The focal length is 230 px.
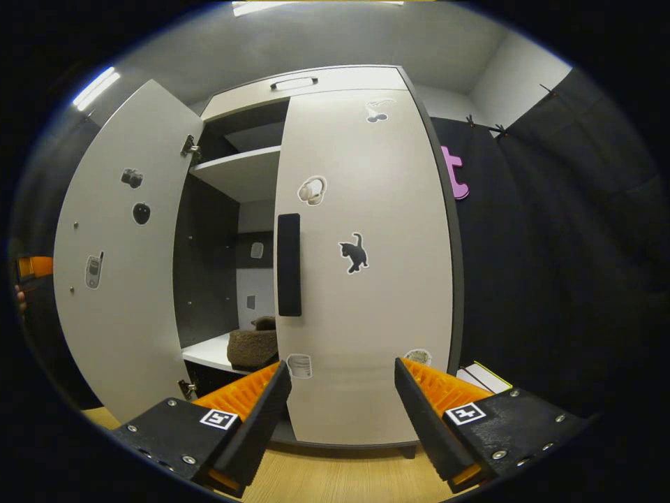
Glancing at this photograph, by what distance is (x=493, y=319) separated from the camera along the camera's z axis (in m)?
0.602

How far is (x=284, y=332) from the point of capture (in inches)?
11.05

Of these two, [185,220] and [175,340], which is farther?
[185,220]

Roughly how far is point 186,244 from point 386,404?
509 mm

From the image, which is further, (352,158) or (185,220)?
(185,220)

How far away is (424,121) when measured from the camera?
31.2 centimetres

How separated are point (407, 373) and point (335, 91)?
0.530m

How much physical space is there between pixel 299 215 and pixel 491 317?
74.6cm

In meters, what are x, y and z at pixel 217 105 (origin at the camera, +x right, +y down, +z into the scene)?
(-0.307, -0.436, 0.396)

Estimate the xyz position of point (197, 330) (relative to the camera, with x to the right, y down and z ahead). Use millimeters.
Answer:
(-319, 206, 414)

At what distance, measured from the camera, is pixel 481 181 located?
70.6cm

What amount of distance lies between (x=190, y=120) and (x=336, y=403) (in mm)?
688

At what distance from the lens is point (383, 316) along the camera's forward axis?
0.269 m

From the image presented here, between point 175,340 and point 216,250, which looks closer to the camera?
point 175,340

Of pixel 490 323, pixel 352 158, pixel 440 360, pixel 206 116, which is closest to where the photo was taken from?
pixel 440 360

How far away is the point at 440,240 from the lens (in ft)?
0.908

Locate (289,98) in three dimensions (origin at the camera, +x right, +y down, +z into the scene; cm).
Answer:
(-10.0, -38.3, 37.1)

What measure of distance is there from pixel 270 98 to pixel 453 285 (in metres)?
0.550

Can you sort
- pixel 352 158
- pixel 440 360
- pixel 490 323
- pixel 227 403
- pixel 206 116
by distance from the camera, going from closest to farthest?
pixel 227 403, pixel 440 360, pixel 352 158, pixel 206 116, pixel 490 323

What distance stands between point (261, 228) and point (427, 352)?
55.8 cm

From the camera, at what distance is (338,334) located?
272mm

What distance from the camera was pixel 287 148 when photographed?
33.3cm

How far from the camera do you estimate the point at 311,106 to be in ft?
1.147
